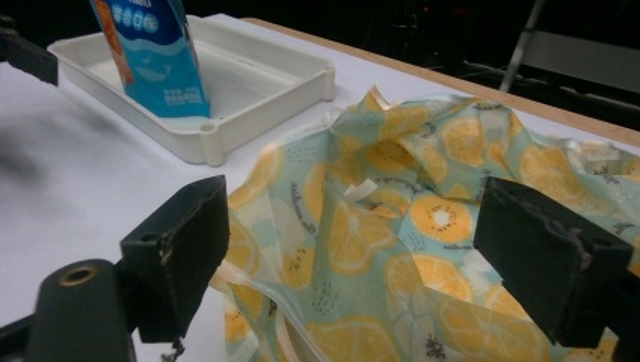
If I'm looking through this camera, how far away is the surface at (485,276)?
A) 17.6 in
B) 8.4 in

B)

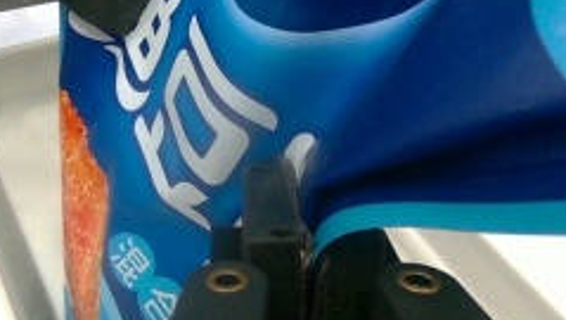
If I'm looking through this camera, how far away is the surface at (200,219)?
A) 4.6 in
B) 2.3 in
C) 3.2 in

A)

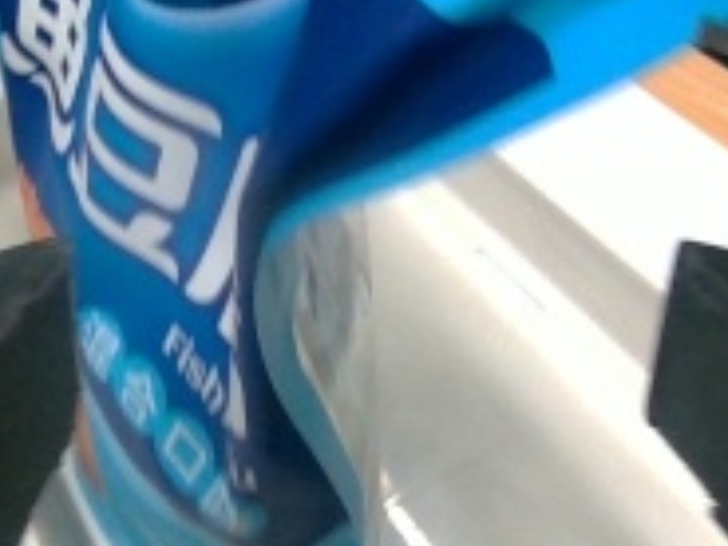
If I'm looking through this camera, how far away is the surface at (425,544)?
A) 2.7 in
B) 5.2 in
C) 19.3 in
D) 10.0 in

D)

